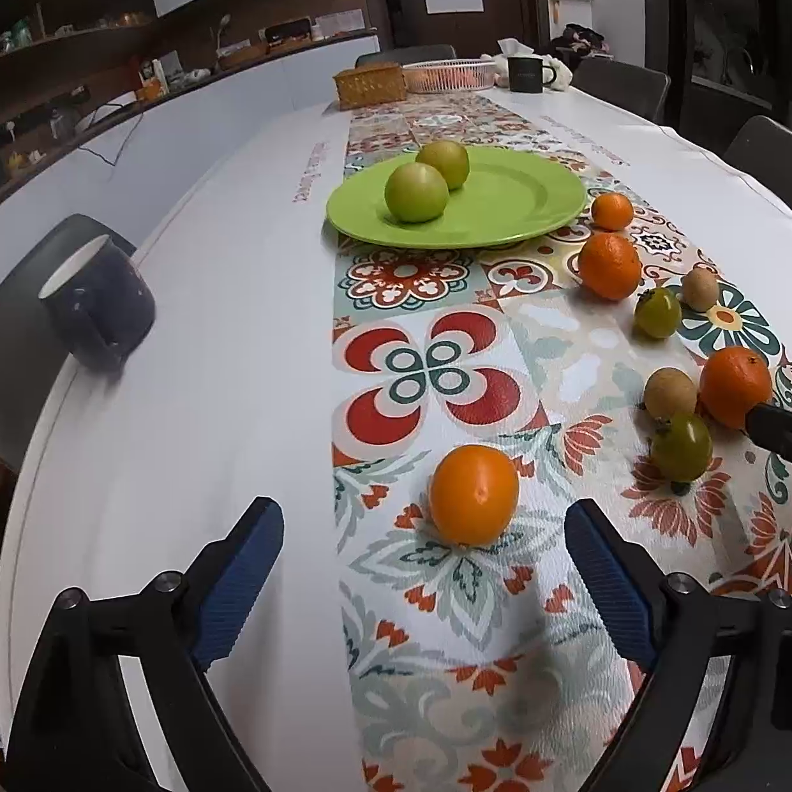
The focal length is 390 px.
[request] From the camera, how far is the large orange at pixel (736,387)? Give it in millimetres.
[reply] 135
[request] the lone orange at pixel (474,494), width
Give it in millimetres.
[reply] 32
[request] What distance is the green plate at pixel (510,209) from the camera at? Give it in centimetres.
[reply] 28.7
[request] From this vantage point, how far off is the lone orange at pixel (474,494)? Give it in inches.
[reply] 5.0
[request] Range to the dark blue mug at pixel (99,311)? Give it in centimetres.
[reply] 21.1
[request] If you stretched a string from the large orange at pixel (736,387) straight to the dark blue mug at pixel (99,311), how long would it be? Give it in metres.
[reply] 0.390
